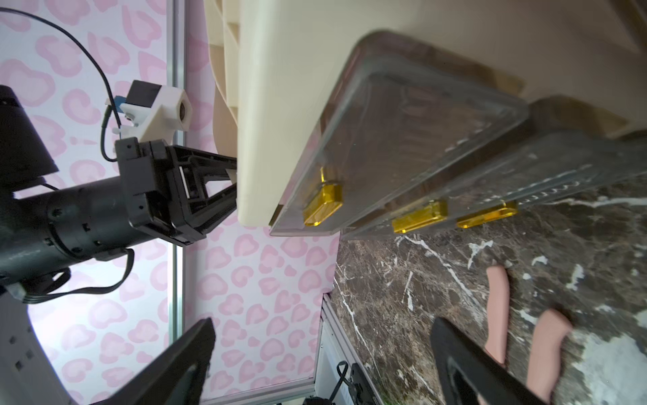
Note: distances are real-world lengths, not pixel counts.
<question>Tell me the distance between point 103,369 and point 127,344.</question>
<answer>Somewhere around 0.078 m.</answer>
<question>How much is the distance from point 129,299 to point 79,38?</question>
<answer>About 0.507 m, straight-line.</answer>
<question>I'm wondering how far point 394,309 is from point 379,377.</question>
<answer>Close to 0.136 m.</answer>
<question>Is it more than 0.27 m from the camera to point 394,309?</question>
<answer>Yes.</answer>
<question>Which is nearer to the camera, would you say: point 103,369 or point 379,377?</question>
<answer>Point 379,377, I think.</answer>
